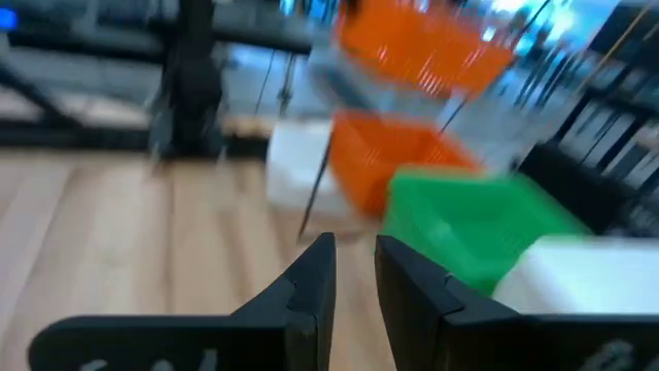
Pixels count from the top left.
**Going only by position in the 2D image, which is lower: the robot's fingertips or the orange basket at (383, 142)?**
the robot's fingertips

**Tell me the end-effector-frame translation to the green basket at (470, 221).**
13.6 cm to the right; 9.8 cm down; 21.7 cm forward

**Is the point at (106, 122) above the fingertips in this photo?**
yes

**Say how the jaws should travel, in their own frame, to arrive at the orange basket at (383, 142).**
5.7 cm to the right; 3.7 cm down; 31.3 cm forward

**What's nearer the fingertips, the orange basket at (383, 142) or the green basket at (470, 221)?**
green basket

